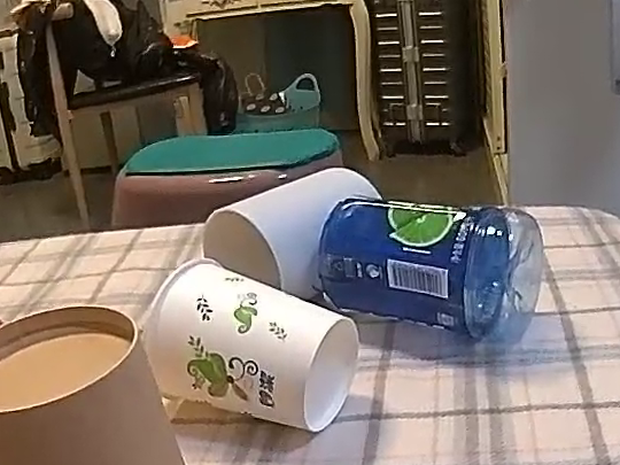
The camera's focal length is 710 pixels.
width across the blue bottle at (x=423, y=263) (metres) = 0.06
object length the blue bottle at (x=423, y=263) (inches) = 5
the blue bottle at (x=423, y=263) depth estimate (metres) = 0.36
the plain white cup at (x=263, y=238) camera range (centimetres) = 39
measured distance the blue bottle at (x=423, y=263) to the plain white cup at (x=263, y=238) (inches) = 4
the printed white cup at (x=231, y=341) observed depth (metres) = 0.31
